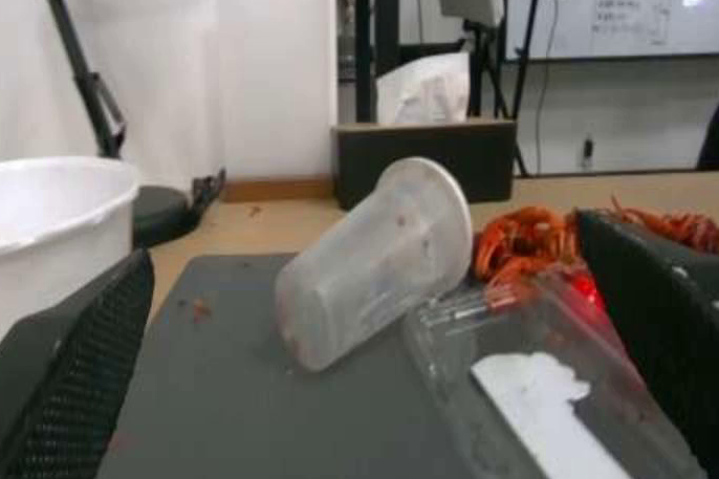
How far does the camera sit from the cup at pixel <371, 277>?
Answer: 34.2cm
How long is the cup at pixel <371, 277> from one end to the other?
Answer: 15.6cm
